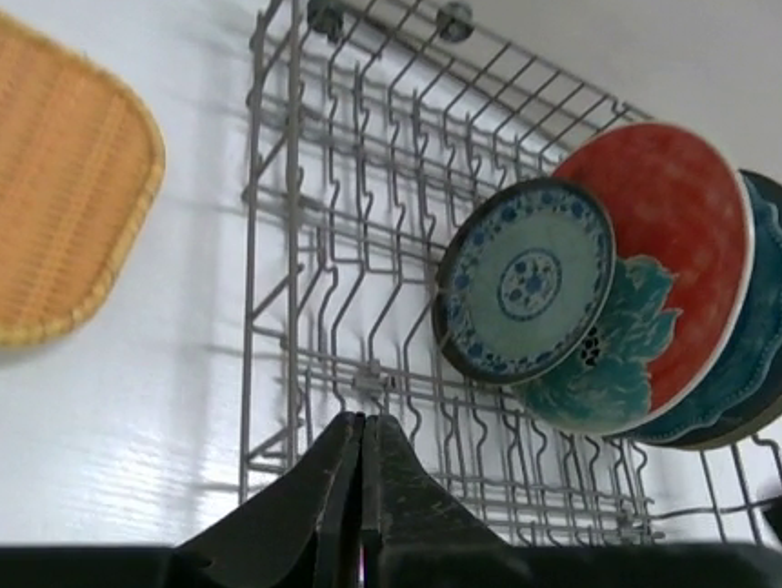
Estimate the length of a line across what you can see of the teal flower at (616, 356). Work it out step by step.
Real span ~ 11.2 cm
Edges: (559, 427), (669, 291)
Span in the image = sqrt((669 - 559)**2 + (427 - 291)**2) = 175 px
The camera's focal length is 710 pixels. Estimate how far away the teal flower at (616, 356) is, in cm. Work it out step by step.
Distance from the camera = focal length * real span / span in the image = 710 * 11.2 / 175 = 45.4 cm
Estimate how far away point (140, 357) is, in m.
0.398
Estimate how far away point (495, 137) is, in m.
0.661
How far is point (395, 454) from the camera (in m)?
0.116
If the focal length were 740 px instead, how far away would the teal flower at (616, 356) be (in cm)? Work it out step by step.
Distance from the camera = focal length * real span / span in the image = 740 * 11.2 / 175 = 47.4 cm
